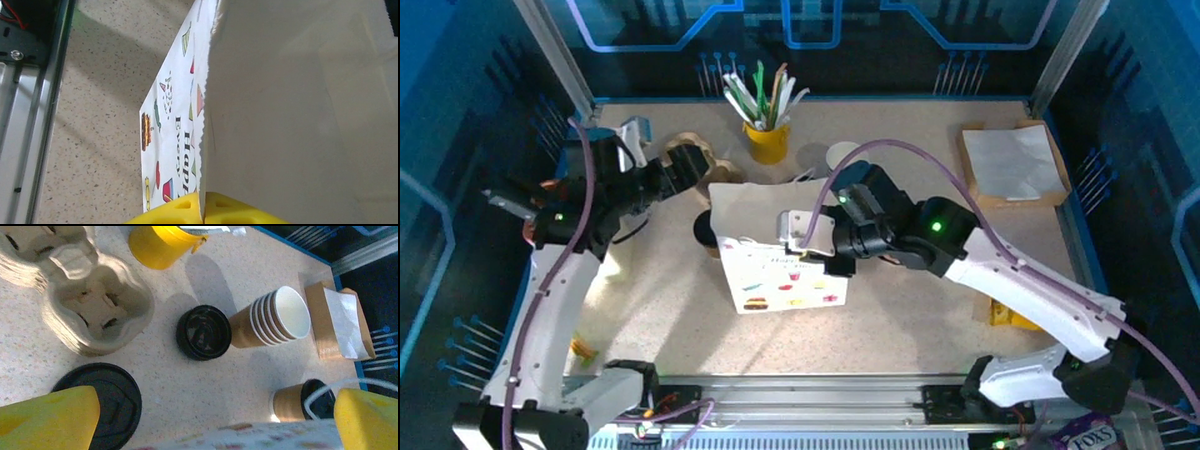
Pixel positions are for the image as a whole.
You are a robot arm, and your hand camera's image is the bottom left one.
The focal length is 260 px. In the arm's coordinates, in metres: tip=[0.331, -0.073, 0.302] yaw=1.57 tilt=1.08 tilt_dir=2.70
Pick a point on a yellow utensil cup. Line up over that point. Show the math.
Yellow utensil cup: pixel (162, 237)
Where the gripper would land: (63, 419)
Gap right in the picture ≈ 0.060 m
Gap up in the picture ≈ 0.245 m
Picture right, in the arm's axes = (cos(yaw), sin(yaw)) = (cos(1.57), sin(1.57)) = (0.001, 1.000)
Picture up, in the arm's axes = (-sin(yaw), cos(yaw)) = (-1.000, 0.001)
Move = gap right * picture right + gap up * picture up = 0.060 * (0.001, 1.000) + 0.245 * (-1.000, 0.001) = (-0.245, 0.060) m
Goal = tip + move = (0.331, -0.073) + (-0.245, 0.060) = (0.086, -0.013) m
Distance to move = sqrt((-0.245)^2 + 0.060^2) = 0.252 m
Lined up to begin with (within 0.02 m)? 0.252 >= 0.02, so no
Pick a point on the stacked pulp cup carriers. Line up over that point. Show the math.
Stacked pulp cup carriers: pixel (93, 307)
Where the gripper would land: (63, 419)
Gap right in the picture ≈ -0.004 m
Gap up in the picture ≈ 0.126 m
Picture right, in the arm's axes = (cos(yaw), sin(yaw)) = (cos(1.57), sin(1.57)) = (0.001, 1.000)
Picture up, in the arm's axes = (-sin(yaw), cos(yaw)) = (-1.000, 0.001)
Move = gap right * picture right + gap up * picture up = -0.004 * (0.001, 1.000) + 0.126 * (-1.000, 0.001) = (-0.126, -0.004) m
Goal = tip + move = (0.331, -0.073) + (-0.126, -0.004) = (0.205, -0.077) m
Distance to move = sqrt((-0.126)^2 + (-0.004)^2) = 0.126 m
Lined up to begin with (within 0.02 m)? 0.126 >= 0.02, so no
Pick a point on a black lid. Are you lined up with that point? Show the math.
Black lid: pixel (203, 333)
Where the gripper would land: (63, 419)
Gap right in the picture ≈ 0.176 m
Gap up in the picture ≈ 0.138 m
Picture right, in the arm's axes = (cos(yaw), sin(yaw)) = (cos(1.57), sin(1.57)) = (0.001, 1.000)
Picture up, in the arm's axes = (-sin(yaw), cos(yaw)) = (-1.000, 0.001)
Move = gap right * picture right + gap up * picture up = 0.176 * (0.001, 1.000) + 0.138 * (-1.000, 0.001) = (-0.138, 0.176) m
Goal = tip + move = (0.331, -0.073) + (-0.138, 0.176) = (0.193, 0.103) m
Distance to move = sqrt((-0.138)^2 + 0.176^2) = 0.224 m
Lined up (within 0.02 m)? 0.224 >= 0.02, so no
